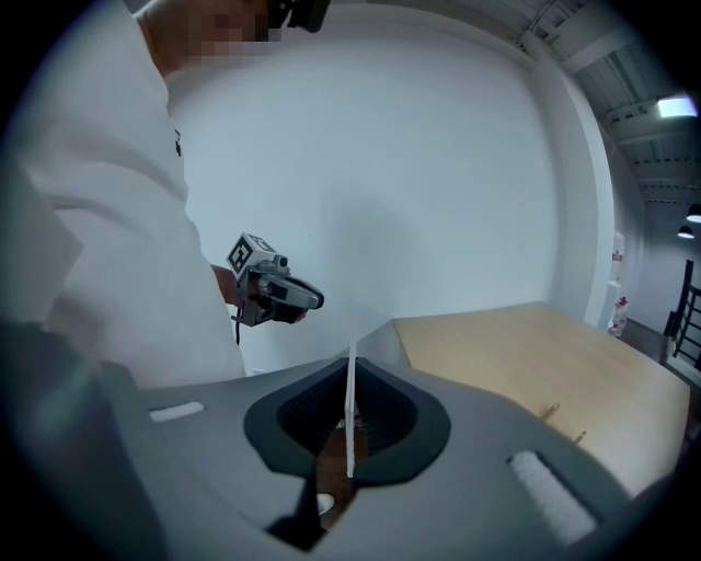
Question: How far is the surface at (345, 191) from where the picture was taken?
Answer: About 62.2 centimetres.

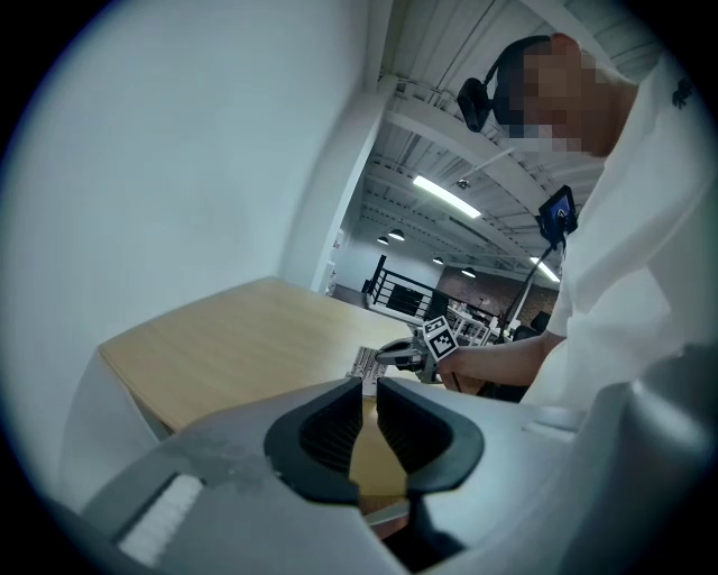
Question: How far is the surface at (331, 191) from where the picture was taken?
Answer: About 127.8 centimetres.

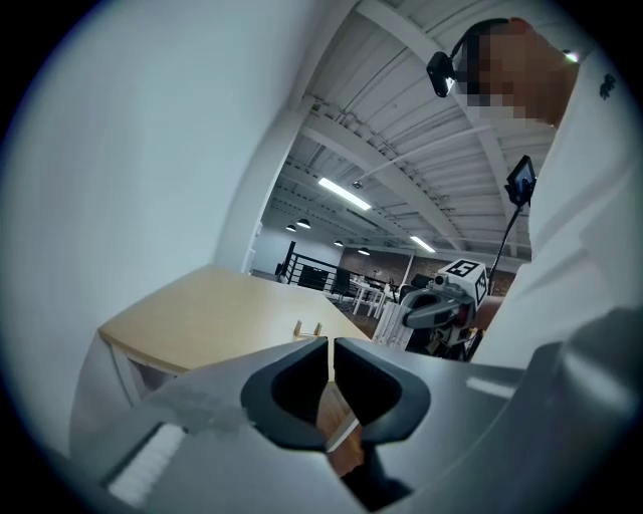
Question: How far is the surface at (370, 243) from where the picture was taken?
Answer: About 515.4 centimetres.

